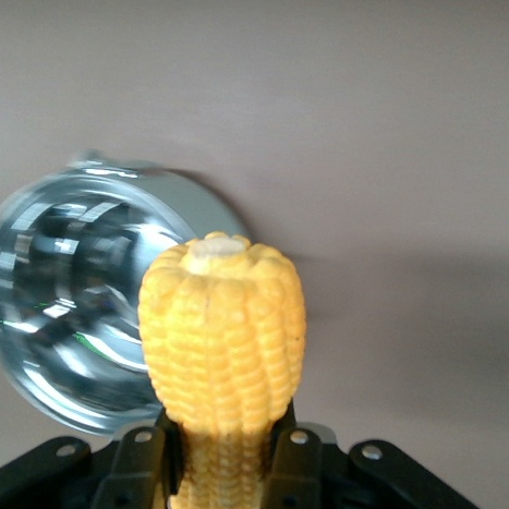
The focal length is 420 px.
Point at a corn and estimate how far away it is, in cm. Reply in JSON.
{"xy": [221, 307], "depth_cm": 10.4}
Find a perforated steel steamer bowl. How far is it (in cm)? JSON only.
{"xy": [69, 247], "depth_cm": 40.6}
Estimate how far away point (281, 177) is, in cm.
44.2
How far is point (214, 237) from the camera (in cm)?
12.7
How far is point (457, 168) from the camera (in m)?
0.400
